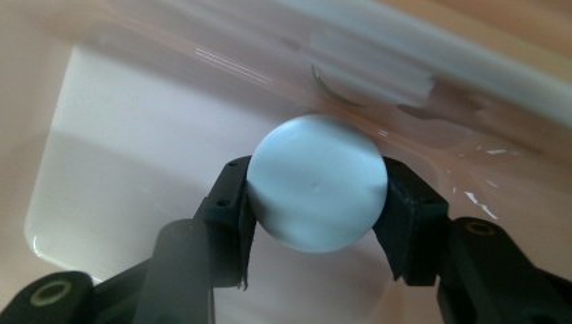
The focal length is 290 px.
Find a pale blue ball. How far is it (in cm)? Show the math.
Pixel: (317, 182)
Endpoints: (254, 154), (380, 217)
Size in the image = sqrt((380 - 254)**2 + (217 - 154)**2) = 141 px
Actual size ~ 3.9 cm
Depth = focal length * actual size / size in the image = 290 * 3.9 / 141 = 8.0 cm
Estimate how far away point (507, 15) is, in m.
0.132
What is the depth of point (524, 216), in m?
0.150
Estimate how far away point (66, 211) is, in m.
0.168
